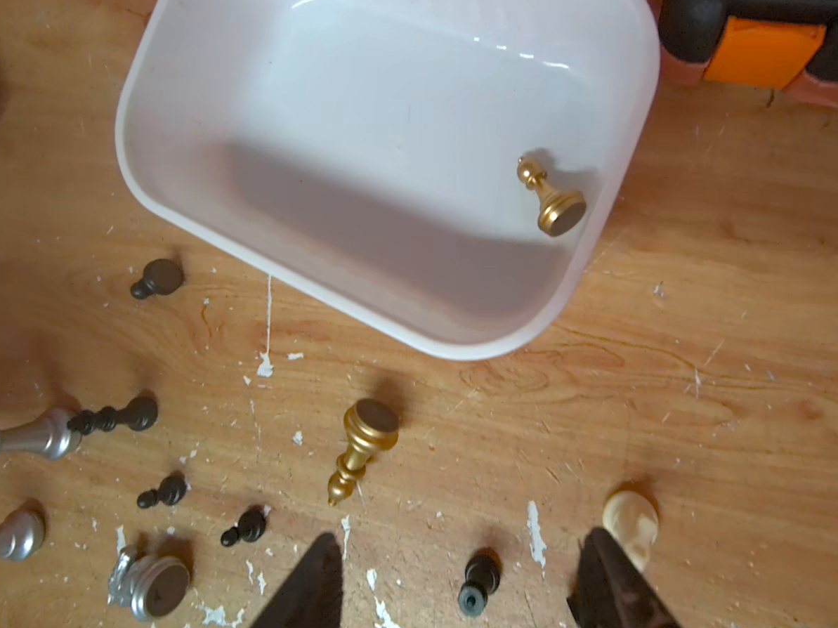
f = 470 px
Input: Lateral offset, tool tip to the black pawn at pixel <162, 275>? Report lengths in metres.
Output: Roughly 0.187 metres to the left for the black pawn at pixel <162, 275>.
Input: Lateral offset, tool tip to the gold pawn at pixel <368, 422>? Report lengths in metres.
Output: Roughly 0.049 metres to the left for the gold pawn at pixel <368, 422>.
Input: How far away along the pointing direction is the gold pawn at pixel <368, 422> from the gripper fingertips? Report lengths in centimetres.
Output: 11.9 centimetres in the pointing direction.
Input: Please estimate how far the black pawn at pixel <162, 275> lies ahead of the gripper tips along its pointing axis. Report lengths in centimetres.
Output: Approximately 20.0 centimetres.
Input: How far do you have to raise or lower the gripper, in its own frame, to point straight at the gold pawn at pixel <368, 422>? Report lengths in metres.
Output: The TCP, moving up or down in gripper coordinates to center on the gold pawn at pixel <368, 422>, needs to go 0.073 metres down.
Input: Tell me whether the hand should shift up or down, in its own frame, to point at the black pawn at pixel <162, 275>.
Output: For pointing at the black pawn at pixel <162, 275>, the required vertical shift in the gripper's own frame is down.
